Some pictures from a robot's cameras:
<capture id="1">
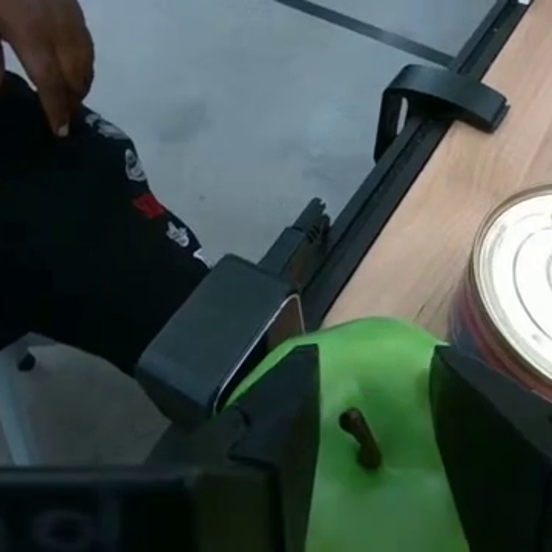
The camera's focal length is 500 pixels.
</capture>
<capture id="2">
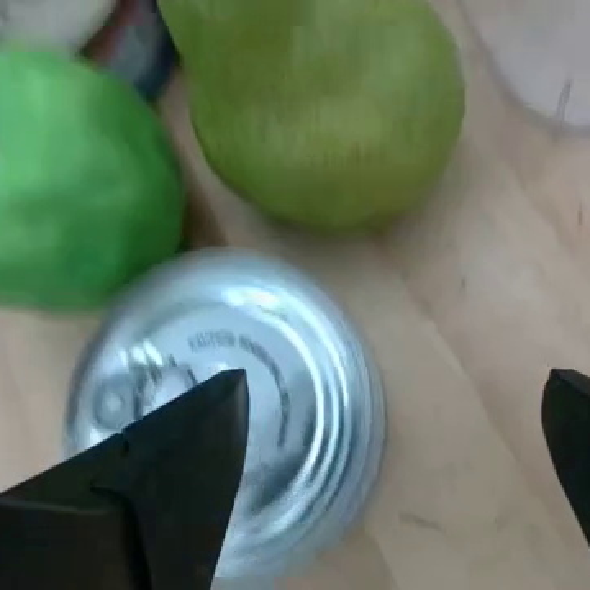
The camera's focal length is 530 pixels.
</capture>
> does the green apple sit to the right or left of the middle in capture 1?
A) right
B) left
A
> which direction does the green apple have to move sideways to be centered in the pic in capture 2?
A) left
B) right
B
